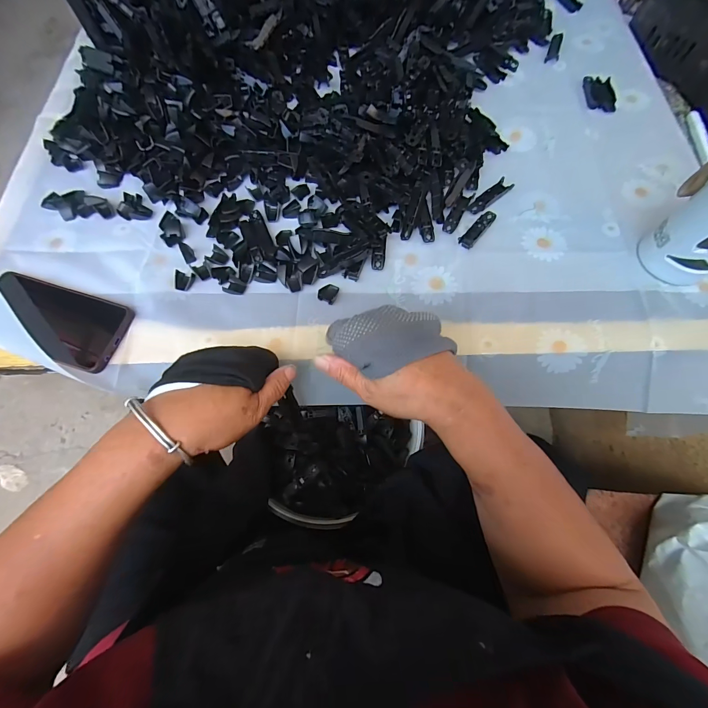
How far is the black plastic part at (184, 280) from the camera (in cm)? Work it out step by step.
Opposite edges: (174, 280), (195, 280)
Real size ≈ 2.4 cm
Size in pixels = 195 - 174 = 21 px
Focal length ≈ 340 px
Distance = focal length · real size / size in pixels = 340 · 2.4 / 21 = 38.9 cm
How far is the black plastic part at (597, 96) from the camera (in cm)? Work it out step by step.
Opposite edges: (598, 76), (598, 110)
Real size ≈ 4.7 cm
Size in pixels = 110 - 76 = 34 px
Distance = focal length · real size / size in pixels = 340 · 4.7 / 34 = 47.0 cm
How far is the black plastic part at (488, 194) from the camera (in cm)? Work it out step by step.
Opposite edges: (472, 214), (512, 183)
Real size ≈ 6.1 cm
Size in pixels = √((512 - 472)² + (214 - 183)²) = 51 px
Distance = focal length · real size / size in pixels = 340 · 6.1 / 51 = 40.7 cm
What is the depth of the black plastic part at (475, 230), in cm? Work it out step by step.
Opposite edges: (492, 212), (462, 247)
Real size ≈ 5.4 cm
Size in pixels = √((492 - 462)² + (247 - 212)²) = 46 px
Distance = focal length · real size / size in pixels = 340 · 5.4 / 46 = 39.9 cm
